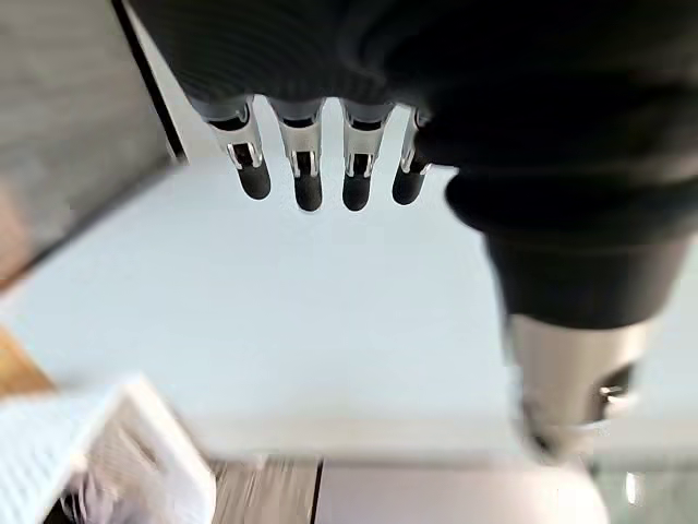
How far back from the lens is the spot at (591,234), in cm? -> 7 cm
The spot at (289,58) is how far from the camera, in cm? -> 7 cm
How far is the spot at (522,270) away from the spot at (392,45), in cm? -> 7 cm
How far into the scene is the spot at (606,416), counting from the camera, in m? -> 0.14 m
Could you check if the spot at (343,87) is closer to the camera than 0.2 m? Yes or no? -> yes
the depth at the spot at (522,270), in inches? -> 4 in
